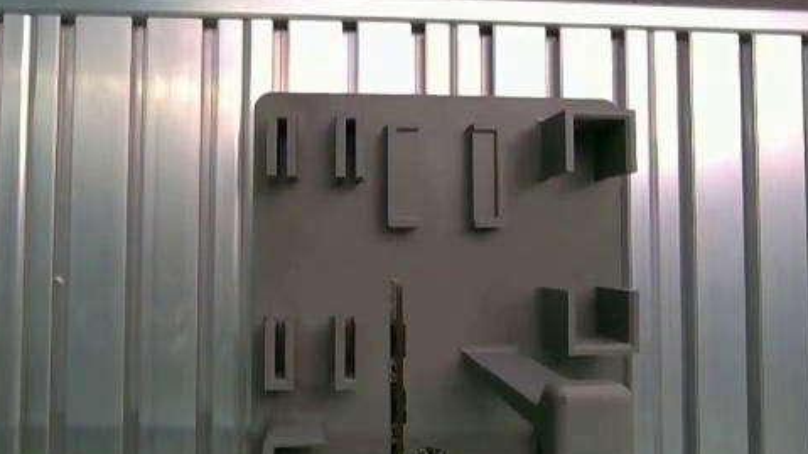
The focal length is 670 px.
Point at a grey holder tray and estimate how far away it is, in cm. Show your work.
Pixel: (481, 201)
Endpoints: (253, 297), (636, 297)
Span in the image = 636 - 253 = 383 px
Physical span ≈ 20.1 cm
Distance from the camera = focal length * physical span / span in the image = 670 * 20.1 / 383 = 35.2 cm
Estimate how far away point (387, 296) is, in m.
0.368
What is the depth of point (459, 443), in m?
0.369
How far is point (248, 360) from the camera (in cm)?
36.8
